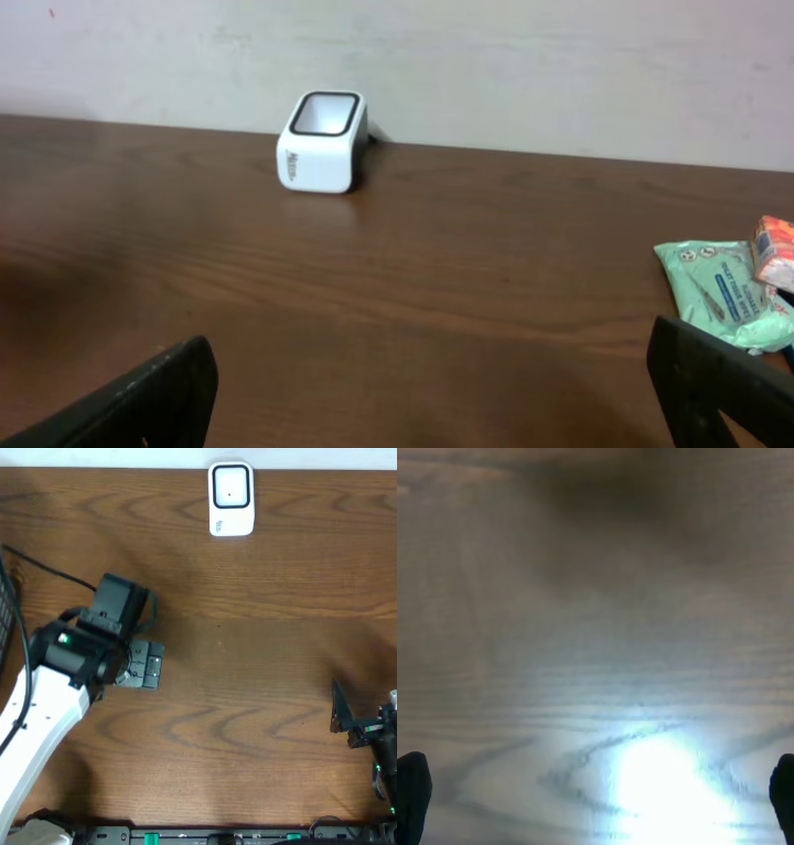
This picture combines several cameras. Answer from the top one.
Camera-to-green packet near (718,292) range? Give it in millimetres. -> About 322 millimeters.
to reach the green packet near (718,292) do the jaws go right? Return a boolean. -> True
